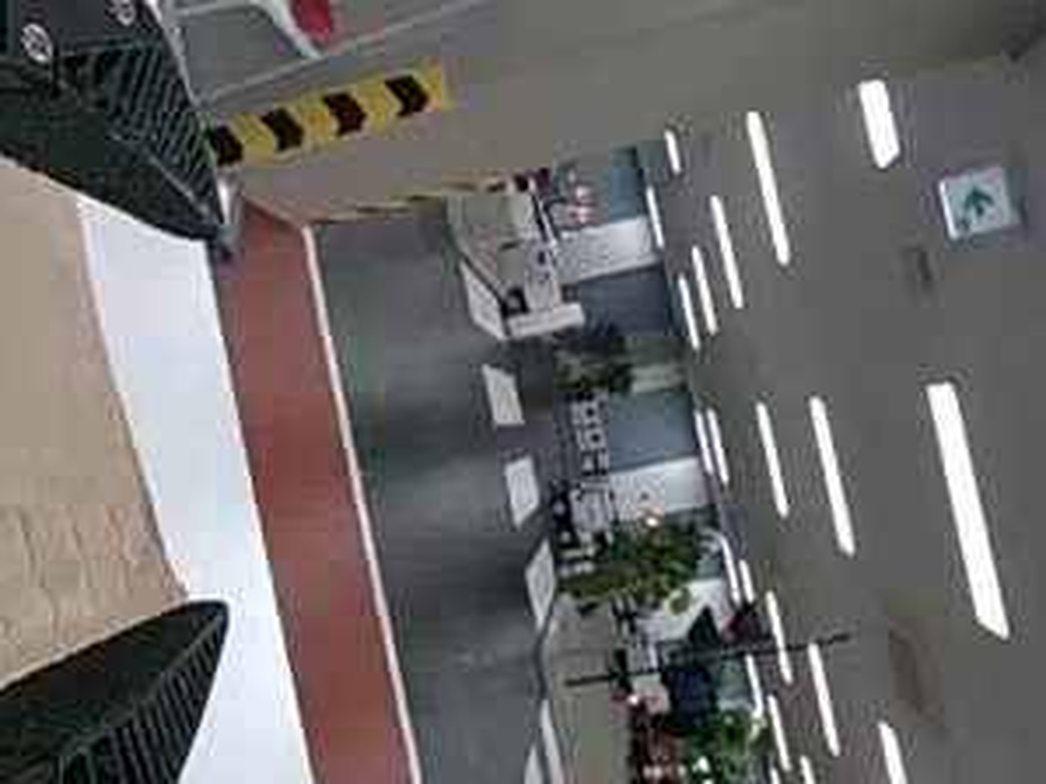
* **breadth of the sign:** 0.22 m.
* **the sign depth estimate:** 2.77 m.
